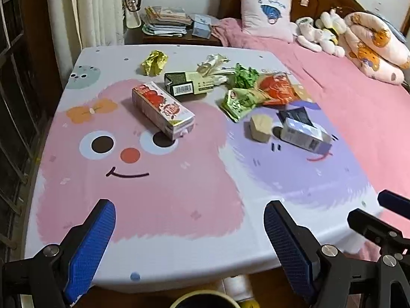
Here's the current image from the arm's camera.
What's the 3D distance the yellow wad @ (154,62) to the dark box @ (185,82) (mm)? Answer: 146 mm or so.
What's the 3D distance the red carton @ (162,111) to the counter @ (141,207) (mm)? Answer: 182 mm or so.
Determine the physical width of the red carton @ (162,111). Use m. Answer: My estimate is 0.063 m.
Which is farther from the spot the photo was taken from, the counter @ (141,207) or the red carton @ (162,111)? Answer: Looks like the red carton.
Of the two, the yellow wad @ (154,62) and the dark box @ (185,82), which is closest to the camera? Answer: Pretty sure it's the dark box.
